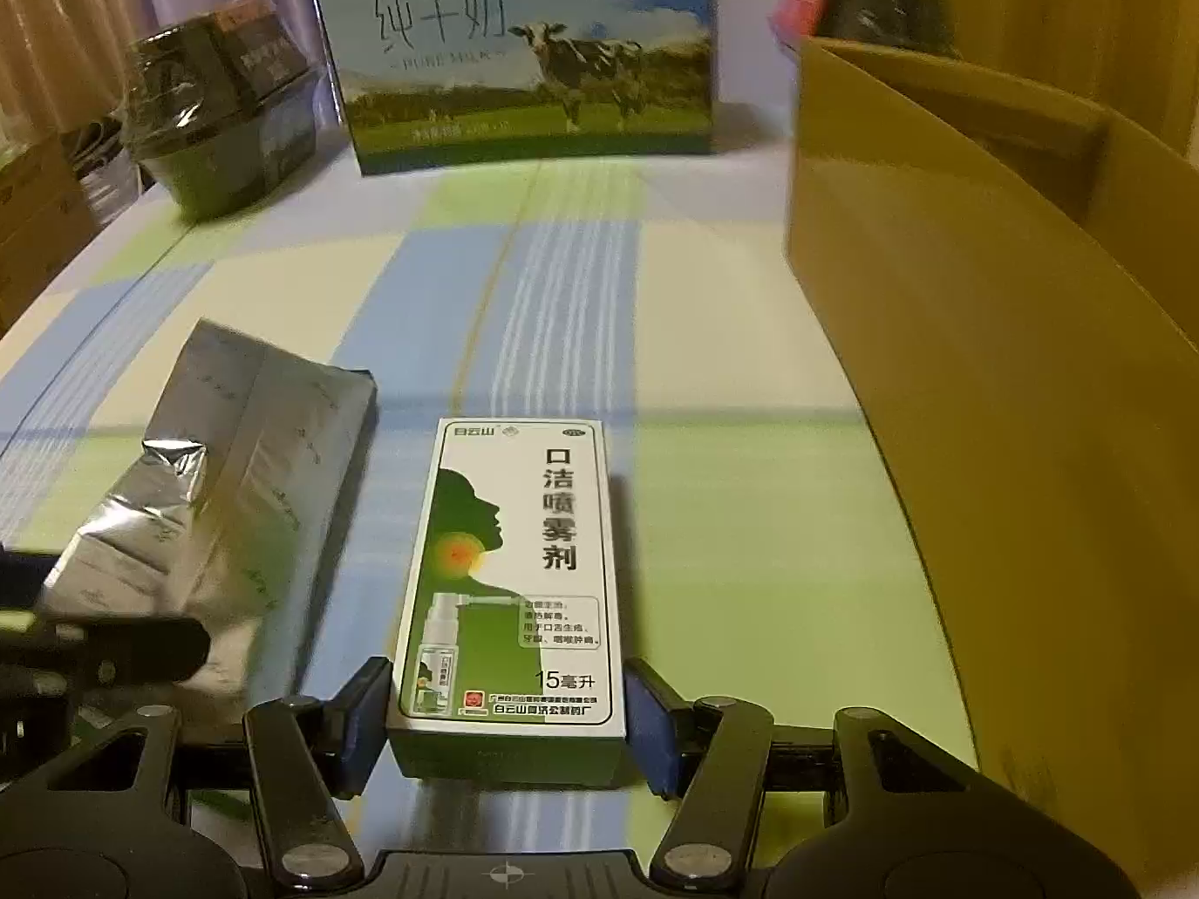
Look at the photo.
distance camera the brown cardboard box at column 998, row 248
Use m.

Around 0.119 meters.

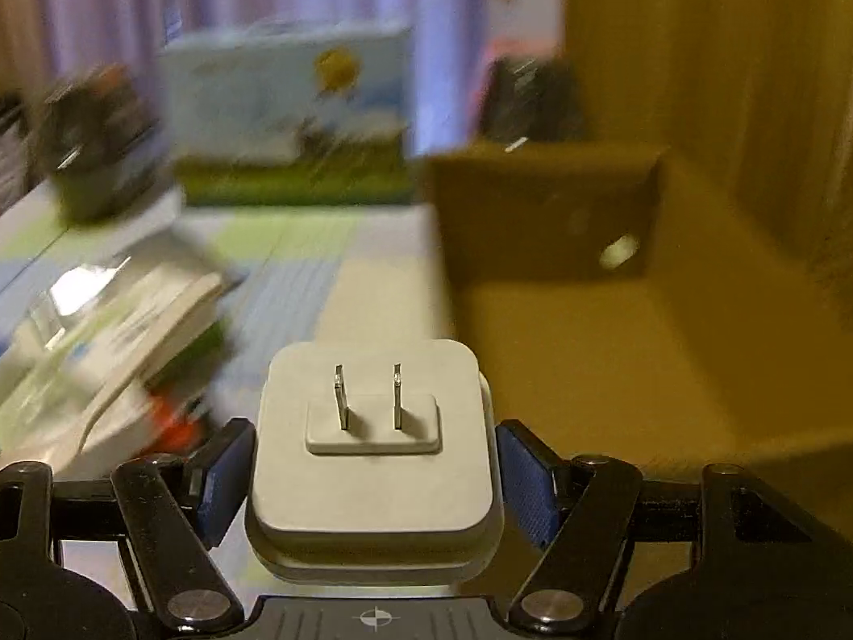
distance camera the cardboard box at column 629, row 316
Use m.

Around 0.483 meters.

